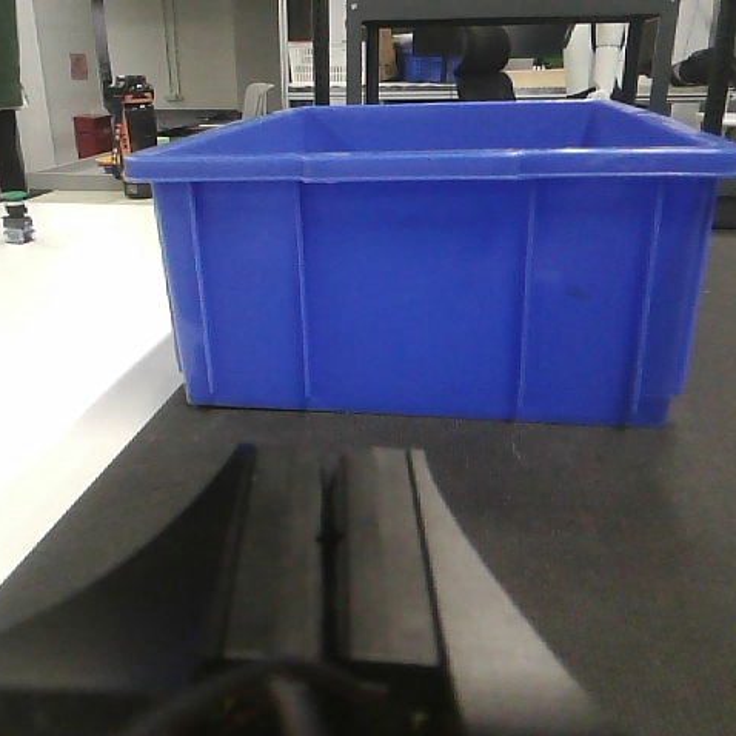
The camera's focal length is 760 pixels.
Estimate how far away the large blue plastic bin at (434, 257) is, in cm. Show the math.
Physical size ≈ 31.5 cm
Endpoints: (164, 250), (703, 265)
Size in the image = √((703 − 164)² + (265 − 250)²) = 539 px
Distance from the camera = focal length × physical size ÷ size in the image = 760 × 31.5 ÷ 539 = 44.4 cm
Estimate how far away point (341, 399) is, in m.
0.50
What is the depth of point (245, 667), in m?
0.07
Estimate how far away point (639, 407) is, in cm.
46.6
